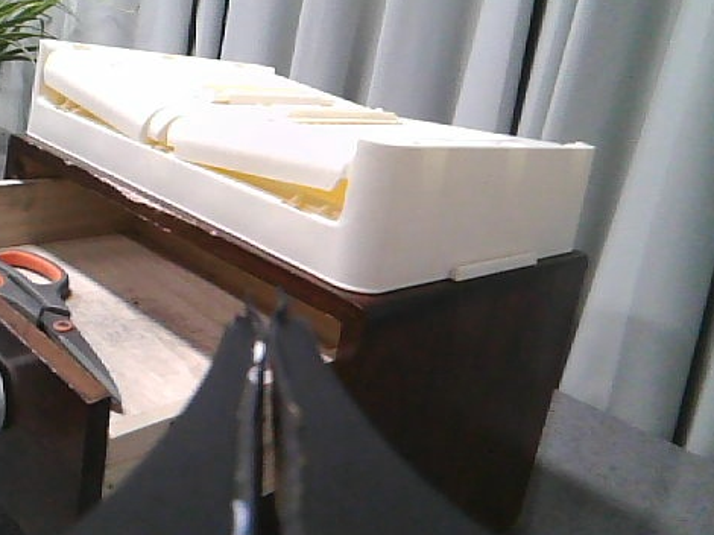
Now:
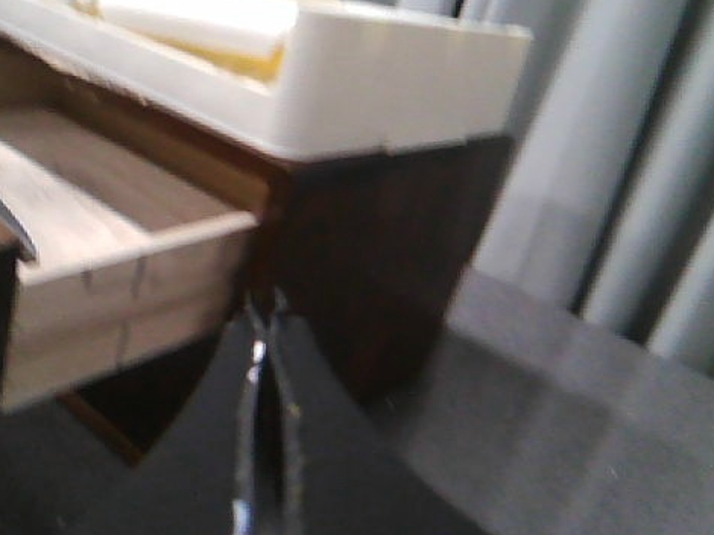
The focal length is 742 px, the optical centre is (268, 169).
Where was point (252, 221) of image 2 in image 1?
[324, 355]
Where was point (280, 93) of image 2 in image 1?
[346, 226]
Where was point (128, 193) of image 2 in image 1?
[198, 321]
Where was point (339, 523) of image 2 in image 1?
on the gripper
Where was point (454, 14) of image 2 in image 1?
[515, 118]
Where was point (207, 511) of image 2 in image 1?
on the gripper
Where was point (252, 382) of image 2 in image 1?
on the gripper
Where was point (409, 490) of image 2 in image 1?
on the gripper
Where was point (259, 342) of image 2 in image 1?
on the gripper
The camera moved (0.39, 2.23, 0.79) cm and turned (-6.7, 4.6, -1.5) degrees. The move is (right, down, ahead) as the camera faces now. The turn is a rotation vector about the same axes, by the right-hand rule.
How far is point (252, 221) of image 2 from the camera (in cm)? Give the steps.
In image 1: (324, 355)
Lens distortion: small
Without the rotation = (324, 355) rotated by (6.7, -4.6, 1.5) degrees = (260, 265)
Shift in y = 265 - 221 = 44 px
Pixels from centre = 265 - 169 = 96 px
Depth = (focal length × move down - pixels from centre × move ahead) / shift = (742 × 2.23 - 96 × 0.79) / 44 = (1654.66 - 75.84) / 44 = 1578.82 / 44 = 35.9 cm
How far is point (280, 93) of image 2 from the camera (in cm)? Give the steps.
In image 1: (346, 226)
Lens distortion: small
Without the rotation = (346, 226) rotated by (6.7, -4.6, 1.5) degrees = (286, 140)
Shift in y = 140 - 93 = 47 px
Pixels from centre = 140 - 169 = -29 px
Depth = (focal length × move down - pixels from centre × move ahead) / shift = (742 × 2.23 - (-29) × 0.79) / 47 = (1654.66 - (-22.91)) / 47 = 1677.57 / 47 = 35.7 cm
